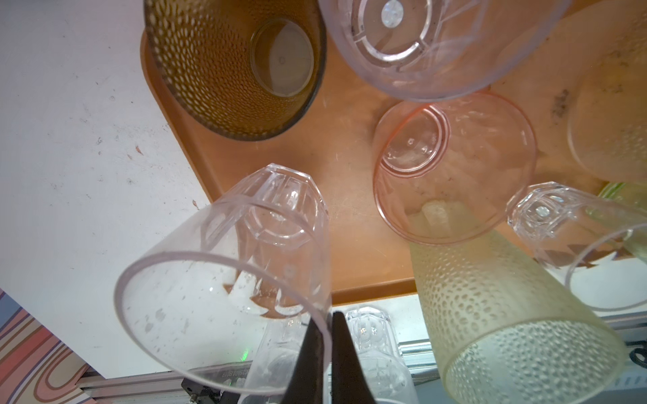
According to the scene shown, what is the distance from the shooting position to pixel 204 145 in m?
0.192

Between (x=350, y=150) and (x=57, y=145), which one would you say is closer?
(x=350, y=150)

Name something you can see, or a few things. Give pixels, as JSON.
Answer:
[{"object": "clear faceted glass", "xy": [224, 279]}]

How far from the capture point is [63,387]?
0.381 metres

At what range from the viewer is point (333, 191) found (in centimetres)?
20.1

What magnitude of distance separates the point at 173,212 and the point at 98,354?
1.037ft

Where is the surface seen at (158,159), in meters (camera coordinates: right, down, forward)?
(-0.150, -0.034, 0.204)

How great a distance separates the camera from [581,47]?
145 mm

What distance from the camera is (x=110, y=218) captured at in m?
0.236

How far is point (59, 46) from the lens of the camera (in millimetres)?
171

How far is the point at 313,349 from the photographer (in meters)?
0.072

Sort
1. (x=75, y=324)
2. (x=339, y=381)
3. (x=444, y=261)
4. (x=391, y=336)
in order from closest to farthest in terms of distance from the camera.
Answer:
(x=339, y=381), (x=444, y=261), (x=391, y=336), (x=75, y=324)

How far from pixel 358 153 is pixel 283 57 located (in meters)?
0.085

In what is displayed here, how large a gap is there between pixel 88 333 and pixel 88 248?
0.544 ft

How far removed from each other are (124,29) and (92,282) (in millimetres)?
283

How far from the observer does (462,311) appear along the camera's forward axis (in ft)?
0.372

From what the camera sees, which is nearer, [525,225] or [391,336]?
[525,225]

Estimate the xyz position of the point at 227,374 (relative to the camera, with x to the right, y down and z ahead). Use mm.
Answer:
(-47, 79, 109)
